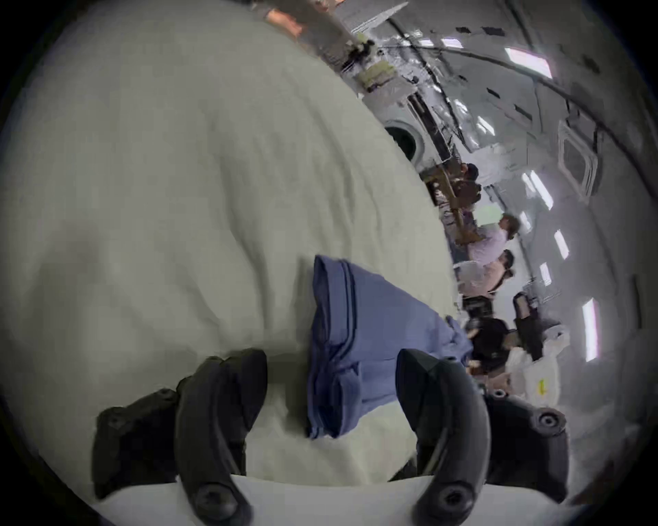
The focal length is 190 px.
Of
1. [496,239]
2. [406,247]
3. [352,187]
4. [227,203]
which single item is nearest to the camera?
[227,203]

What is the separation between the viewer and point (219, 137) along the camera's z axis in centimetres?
10.1

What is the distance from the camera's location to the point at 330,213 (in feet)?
0.595

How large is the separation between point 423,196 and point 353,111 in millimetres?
616

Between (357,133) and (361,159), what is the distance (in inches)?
3.54

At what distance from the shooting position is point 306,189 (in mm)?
161

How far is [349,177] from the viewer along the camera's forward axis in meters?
0.230

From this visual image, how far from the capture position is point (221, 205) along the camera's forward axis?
10.0 cm

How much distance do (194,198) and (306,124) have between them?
16.6 centimetres

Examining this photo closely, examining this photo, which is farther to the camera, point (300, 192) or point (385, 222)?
point (385, 222)

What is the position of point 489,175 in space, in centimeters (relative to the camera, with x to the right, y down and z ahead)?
(541.8, -298.5, 468.3)

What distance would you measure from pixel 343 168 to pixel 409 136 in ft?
4.066

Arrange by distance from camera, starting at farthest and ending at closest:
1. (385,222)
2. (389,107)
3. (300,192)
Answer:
(389,107) > (385,222) > (300,192)

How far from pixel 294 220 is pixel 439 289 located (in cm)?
57.2

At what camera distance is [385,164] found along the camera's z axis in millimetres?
410

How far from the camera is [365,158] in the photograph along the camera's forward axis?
0.308 meters

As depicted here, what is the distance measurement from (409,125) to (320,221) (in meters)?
1.296

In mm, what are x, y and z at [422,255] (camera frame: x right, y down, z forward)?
(223, -19, 437)

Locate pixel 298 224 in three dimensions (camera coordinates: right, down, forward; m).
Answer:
(-0.023, -0.030, 0.145)

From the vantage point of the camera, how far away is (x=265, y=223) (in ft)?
0.394

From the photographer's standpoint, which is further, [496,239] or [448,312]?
[496,239]

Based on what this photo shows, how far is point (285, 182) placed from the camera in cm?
14.2
